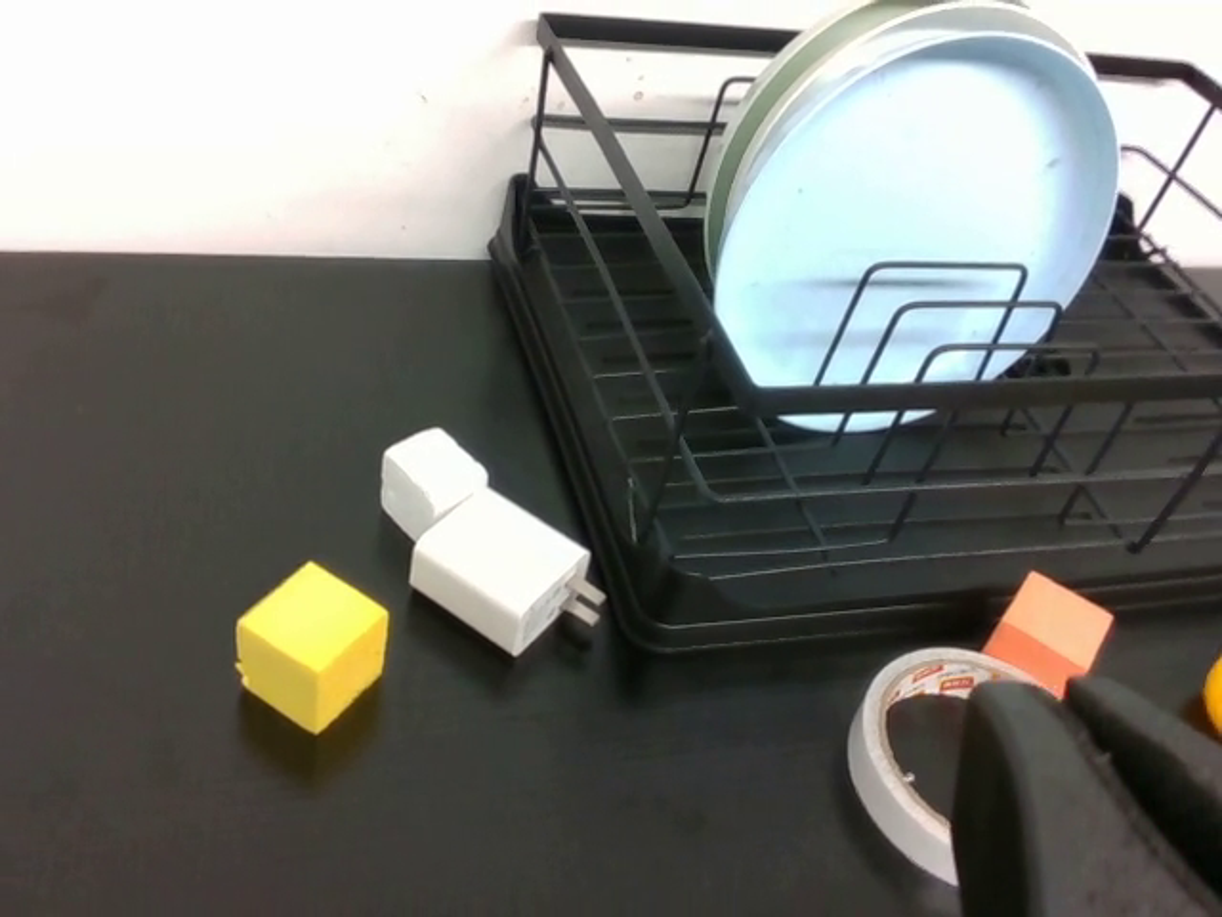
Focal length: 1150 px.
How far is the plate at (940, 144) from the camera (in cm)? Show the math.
Actual span ≈ 19.0 cm
Opposite edges: (728, 202), (1115, 187)
Apparent span = √((1115 − 728)² + (202 − 187)²) = 387 px
Depth = focal length × actual span / apparent span = 1150 × 19.0 / 387 = 56.5 cm
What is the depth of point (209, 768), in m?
0.40
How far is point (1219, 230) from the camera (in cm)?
85.1
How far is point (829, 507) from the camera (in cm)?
54.9
